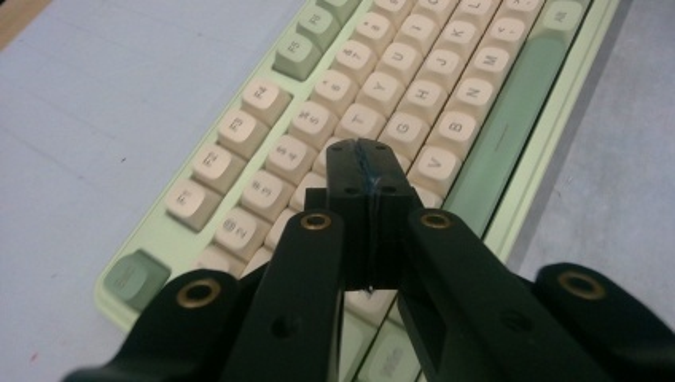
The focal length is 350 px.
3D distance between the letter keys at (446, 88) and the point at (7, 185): 26.6 centimeters.
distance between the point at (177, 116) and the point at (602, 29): 23.0 centimeters.
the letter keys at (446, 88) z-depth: 15.4 centimeters.
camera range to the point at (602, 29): 16.0 centimeters.
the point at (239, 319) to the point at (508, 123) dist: 12.8 centimeters.
